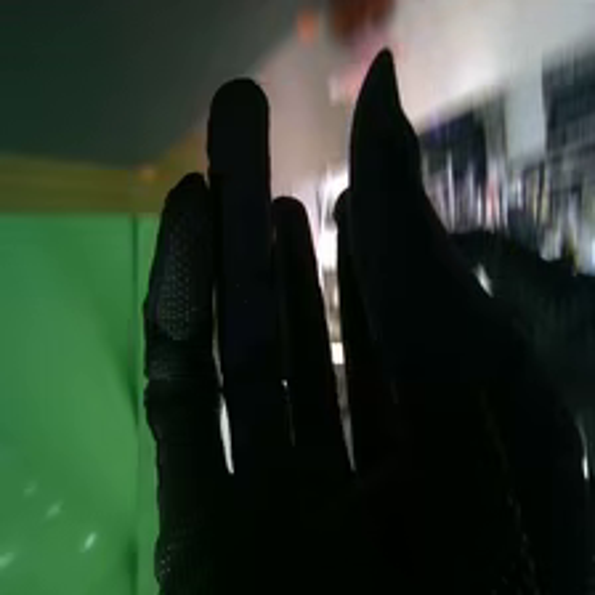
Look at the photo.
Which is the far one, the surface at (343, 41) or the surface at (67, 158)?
surface at (67, 158)
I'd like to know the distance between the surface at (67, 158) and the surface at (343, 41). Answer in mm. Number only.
233
